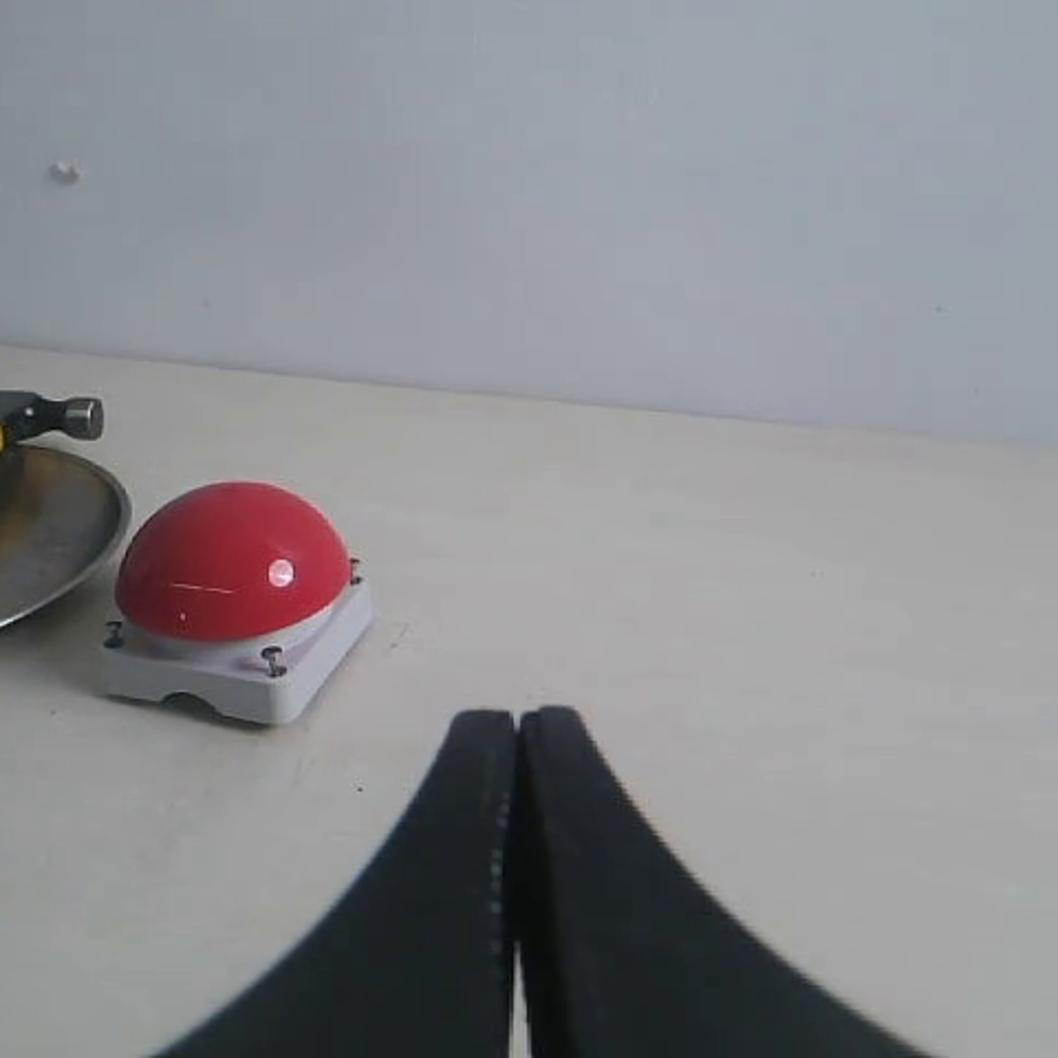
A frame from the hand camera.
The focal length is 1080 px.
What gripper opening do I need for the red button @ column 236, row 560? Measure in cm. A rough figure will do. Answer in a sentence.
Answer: The red button @ column 236, row 560 measures 9 centimeters across.
